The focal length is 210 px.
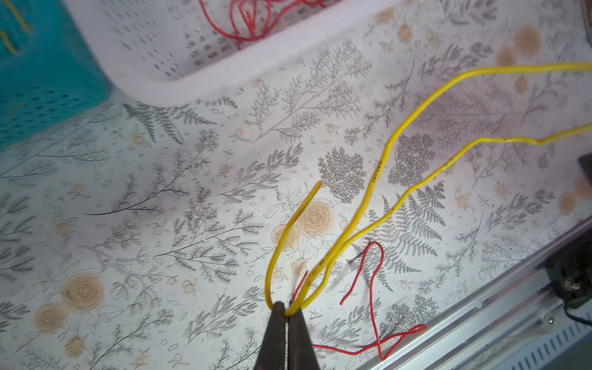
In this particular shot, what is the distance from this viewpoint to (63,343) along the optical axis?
0.22 meters

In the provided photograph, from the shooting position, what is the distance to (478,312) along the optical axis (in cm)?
27.2

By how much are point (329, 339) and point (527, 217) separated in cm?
30.4

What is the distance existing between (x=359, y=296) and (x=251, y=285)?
5.20 inches

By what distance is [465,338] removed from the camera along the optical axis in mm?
270

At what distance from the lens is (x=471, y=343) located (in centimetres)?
27.0

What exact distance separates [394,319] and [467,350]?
0.362 feet

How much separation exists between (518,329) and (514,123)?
0.26 metres

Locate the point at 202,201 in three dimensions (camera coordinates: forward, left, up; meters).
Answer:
(0.233, 0.095, -0.007)

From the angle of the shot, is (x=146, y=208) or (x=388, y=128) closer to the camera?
(x=146, y=208)

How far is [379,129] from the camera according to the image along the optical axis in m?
0.25

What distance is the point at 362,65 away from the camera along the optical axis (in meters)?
0.25

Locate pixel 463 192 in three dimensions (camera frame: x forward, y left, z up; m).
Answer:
(0.267, -0.227, 0.002)

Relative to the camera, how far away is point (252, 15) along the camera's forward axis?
0.23 meters

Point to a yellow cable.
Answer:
(381, 163)

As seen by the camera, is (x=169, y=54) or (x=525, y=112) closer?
(x=169, y=54)

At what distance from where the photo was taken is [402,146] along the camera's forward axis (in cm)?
25.7

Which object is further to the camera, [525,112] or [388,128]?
[525,112]
